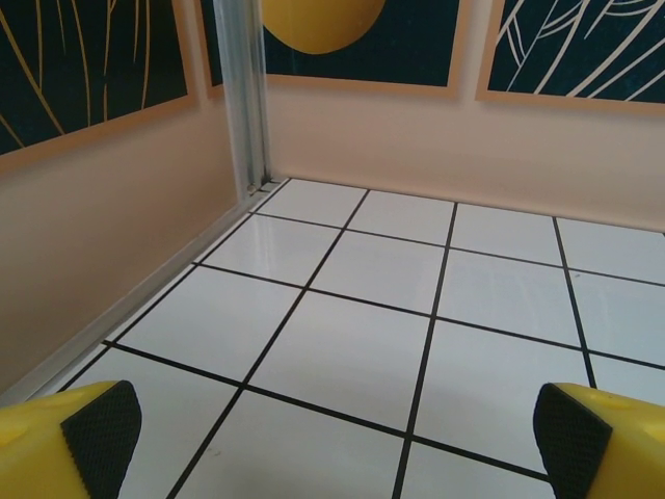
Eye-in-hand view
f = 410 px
Input: In this picture, how far from the camera is the spot at pixel 155,317?
Output: 0.298 meters
Input: Which one is less deep in the scene, the spot at pixel 469,92 or the spot at pixel 189,422?
Output: the spot at pixel 189,422
Input: Quick one: depth of the spot at pixel 69,403?
Output: 0.078 meters
Input: Estimate the distance between the camera and the spot at pixel 485,322.
Output: 0.294 meters
Input: Any idea how far the spot at pixel 485,322 is from the spot at pixel 189,422?
Output: 0.206 meters
Input: What's the distance between the spot at pixel 155,317 and the spot at pixel 69,403?
Output: 0.233 meters
